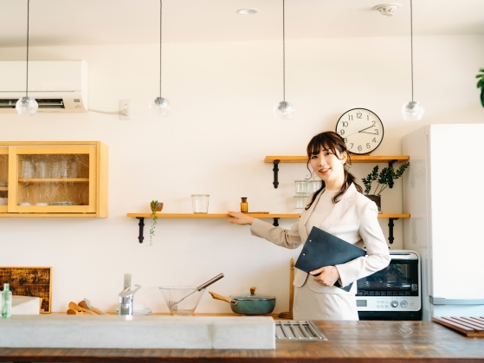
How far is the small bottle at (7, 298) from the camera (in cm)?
205.3
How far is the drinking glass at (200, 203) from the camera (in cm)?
381.4
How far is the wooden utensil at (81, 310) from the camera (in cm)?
349.0
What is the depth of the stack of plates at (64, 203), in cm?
377.0
